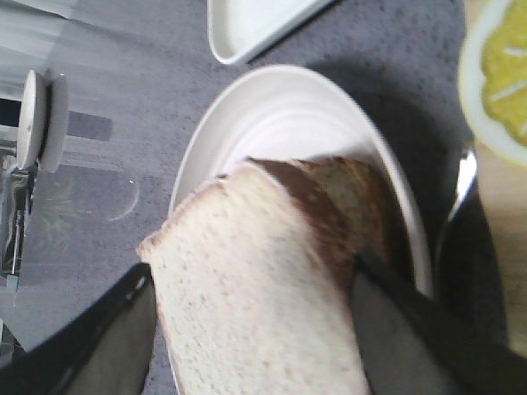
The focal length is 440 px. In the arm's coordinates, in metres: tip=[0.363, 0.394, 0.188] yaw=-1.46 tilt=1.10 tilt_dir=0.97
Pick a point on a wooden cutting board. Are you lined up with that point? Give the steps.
Wooden cutting board: pixel (506, 183)
Going straight down, the gripper lands at: (331, 289)
Error right in the image ~ 0.036 m
Error up in the image ~ 0.028 m
Image right, in the arm's axes = (cos(yaw), sin(yaw)) = (cos(-1.46), sin(-1.46)) = (0.111, -0.994)
Image up, in the arm's axes = (-sin(yaw), cos(yaw)) = (0.994, 0.111)
Move = error right * image right + error up * image up = 0.036 * (0.111, -0.994) + 0.028 * (0.994, 0.111) = (0.032, -0.033) m
New position = tip + move = (0.363, 0.394) + (0.032, -0.033) = (0.395, 0.361) m
Length of the move = sqrt(0.032**2 + (-0.033)**2) = 0.046 m
Lined up (within 0.02 m)? 0.046 >= 0.02, so no
